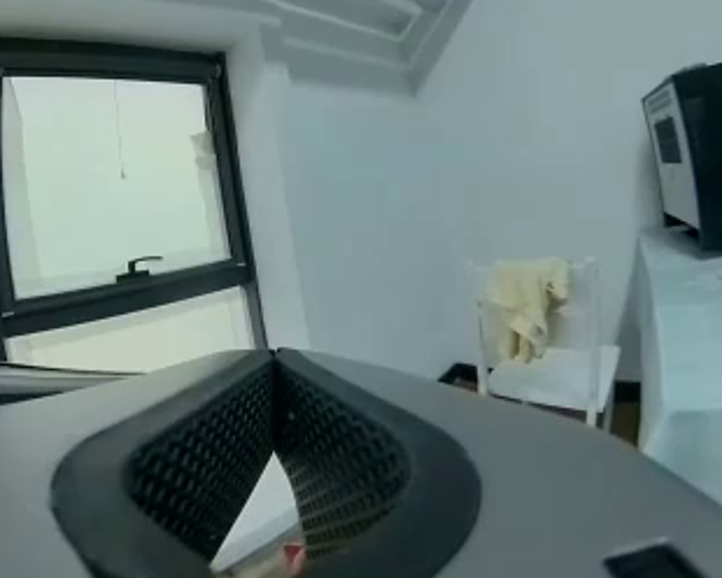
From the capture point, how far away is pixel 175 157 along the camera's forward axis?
43.38 inches

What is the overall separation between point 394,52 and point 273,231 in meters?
1.278

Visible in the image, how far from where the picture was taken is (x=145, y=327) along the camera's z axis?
3.580 ft

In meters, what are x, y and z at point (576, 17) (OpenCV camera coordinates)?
(0.988, -1.035, 1.142)

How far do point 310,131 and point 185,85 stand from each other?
1.779 feet

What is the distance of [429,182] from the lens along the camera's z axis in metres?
1.837

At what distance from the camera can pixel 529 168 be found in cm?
153.0

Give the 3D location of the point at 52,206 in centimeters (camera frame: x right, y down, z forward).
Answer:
(-94.8, -20.0, 81.2)

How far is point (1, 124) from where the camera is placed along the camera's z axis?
613mm

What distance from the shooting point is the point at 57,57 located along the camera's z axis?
26.78 inches

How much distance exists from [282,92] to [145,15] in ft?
1.774

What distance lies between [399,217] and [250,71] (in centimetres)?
93.2

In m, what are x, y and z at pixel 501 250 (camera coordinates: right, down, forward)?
(0.690, -0.164, 1.741)

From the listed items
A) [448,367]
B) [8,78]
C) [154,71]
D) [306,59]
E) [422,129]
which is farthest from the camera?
[448,367]

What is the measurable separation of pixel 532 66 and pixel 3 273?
7.037 feet

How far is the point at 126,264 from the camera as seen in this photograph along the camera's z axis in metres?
1.024

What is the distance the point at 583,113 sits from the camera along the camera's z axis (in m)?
1.299

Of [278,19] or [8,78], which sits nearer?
[8,78]

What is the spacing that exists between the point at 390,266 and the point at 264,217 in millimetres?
630

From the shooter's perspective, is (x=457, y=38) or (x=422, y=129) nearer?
(x=457, y=38)

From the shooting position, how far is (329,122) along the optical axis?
129.6 centimetres

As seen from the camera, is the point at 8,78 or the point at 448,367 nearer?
the point at 8,78

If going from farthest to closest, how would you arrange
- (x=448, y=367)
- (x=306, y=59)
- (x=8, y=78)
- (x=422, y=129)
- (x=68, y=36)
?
1. (x=448, y=367)
2. (x=422, y=129)
3. (x=306, y=59)
4. (x=68, y=36)
5. (x=8, y=78)
